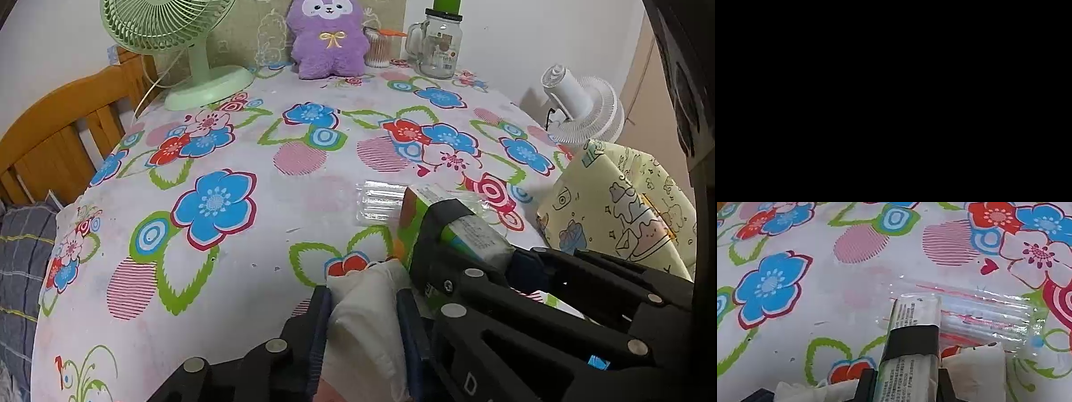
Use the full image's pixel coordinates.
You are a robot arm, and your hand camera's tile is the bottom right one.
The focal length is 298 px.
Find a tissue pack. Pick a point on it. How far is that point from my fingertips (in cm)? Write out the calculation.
Where the fingertips would meet: pixel (905, 386), depth ≈ 12.9 cm
Tissue pack: pixel (908, 373), depth ≈ 9.9 cm
Ahead = object depth − fingertip depth = 9.9 − 12.9 = -3.0 cm
Right of the fingertips ≈ 0.1 cm
Down from the fingertips ≈ -1.3 cm
Total distance = √(ahead² + right² + down²) = √((-3.0)² + 0.1² + (-1.3)²) = 3.3 cm
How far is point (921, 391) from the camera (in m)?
0.092
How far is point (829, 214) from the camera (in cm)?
31.9
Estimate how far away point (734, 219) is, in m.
0.377
